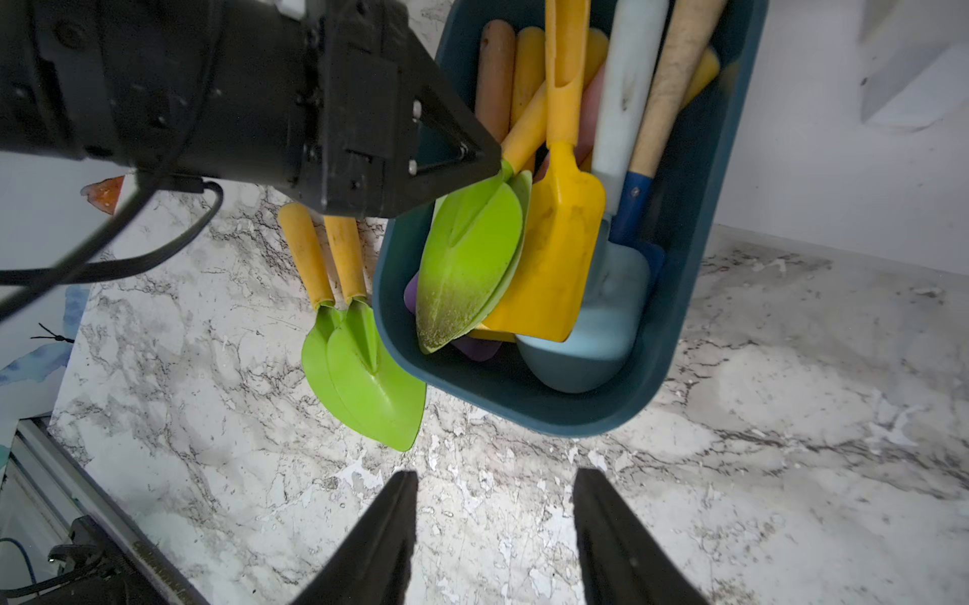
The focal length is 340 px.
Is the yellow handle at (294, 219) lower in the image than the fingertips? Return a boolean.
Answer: False
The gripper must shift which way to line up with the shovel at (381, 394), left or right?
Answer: Left
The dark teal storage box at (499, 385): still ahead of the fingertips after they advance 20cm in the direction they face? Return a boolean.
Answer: False
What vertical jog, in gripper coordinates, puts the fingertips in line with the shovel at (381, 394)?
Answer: Down: 7.9cm
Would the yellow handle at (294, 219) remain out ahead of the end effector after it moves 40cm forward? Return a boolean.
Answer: False
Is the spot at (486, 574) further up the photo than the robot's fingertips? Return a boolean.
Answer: False
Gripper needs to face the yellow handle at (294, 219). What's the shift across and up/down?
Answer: Left: 16.8cm and up: 1.5cm
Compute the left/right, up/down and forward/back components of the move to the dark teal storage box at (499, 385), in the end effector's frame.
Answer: Right: 0.7cm, down: 3.9cm and forward: 9.0cm
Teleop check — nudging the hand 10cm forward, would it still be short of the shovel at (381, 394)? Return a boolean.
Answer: True
